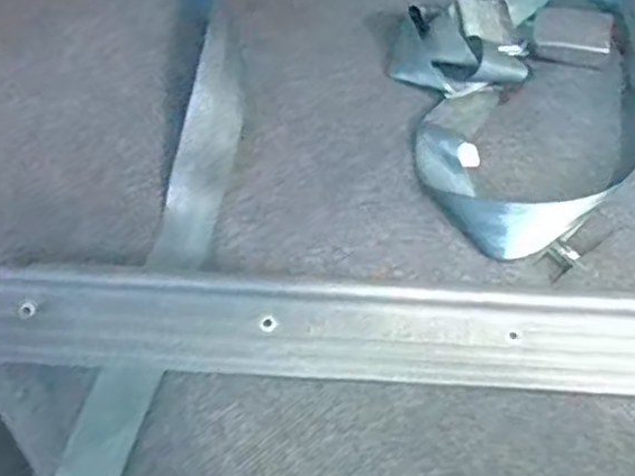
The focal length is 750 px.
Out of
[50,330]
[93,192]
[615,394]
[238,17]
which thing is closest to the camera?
[615,394]

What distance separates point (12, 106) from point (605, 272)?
0.537 meters

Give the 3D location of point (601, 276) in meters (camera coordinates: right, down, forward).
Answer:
(0.227, 0.031, 0.581)

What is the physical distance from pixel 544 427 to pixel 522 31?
0.372 metres

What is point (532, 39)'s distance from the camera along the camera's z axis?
2.264 feet

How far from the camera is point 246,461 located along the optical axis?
1.765ft

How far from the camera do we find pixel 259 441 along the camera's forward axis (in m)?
0.544

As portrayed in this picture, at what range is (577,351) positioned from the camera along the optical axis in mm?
547

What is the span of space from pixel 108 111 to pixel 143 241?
0.150 m

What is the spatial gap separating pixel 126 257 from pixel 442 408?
0.894 feet

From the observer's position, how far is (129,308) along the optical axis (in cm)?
59.4

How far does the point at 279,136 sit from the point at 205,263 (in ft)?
0.462

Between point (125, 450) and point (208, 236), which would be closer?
point (125, 450)

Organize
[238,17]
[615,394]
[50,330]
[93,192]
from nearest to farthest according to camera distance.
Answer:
1. [615,394]
2. [50,330]
3. [93,192]
4. [238,17]

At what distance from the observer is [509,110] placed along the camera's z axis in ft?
2.214

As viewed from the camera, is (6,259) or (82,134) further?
(82,134)

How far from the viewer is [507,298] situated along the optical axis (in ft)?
1.866

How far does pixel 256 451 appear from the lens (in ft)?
1.775

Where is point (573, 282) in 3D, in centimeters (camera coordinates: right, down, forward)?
(20.3, 3.6, 57.9)

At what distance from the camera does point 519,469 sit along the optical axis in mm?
517

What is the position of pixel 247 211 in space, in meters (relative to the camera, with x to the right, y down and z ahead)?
(-0.057, -0.022, 0.631)

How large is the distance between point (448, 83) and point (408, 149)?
75mm
